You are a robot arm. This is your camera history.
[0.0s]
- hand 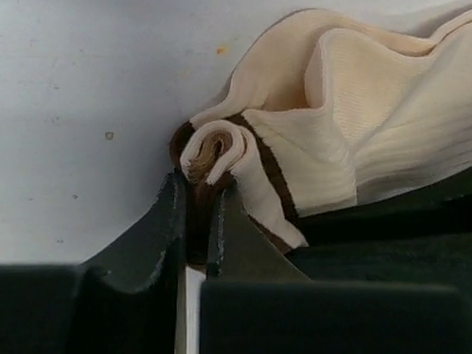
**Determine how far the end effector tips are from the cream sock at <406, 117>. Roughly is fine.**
Roughly 89 mm

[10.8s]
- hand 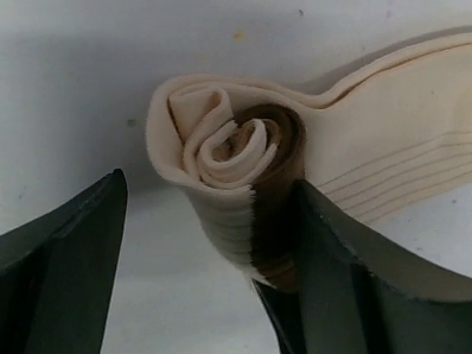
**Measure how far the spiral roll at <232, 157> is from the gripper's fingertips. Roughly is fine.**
Roughly 14 mm

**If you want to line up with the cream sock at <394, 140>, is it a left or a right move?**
Right

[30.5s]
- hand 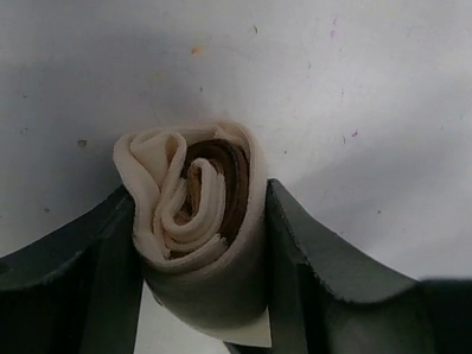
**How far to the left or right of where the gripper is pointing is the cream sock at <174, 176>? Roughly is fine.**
8 mm to the left

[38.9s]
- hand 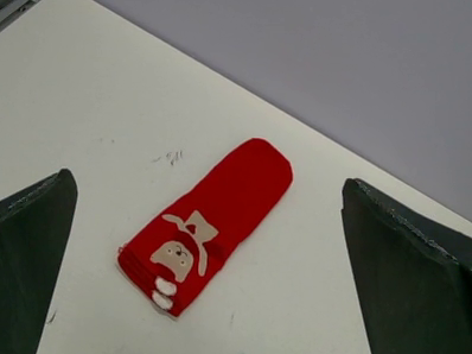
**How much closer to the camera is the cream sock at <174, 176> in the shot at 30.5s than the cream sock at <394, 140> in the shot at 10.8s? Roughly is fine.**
56 mm

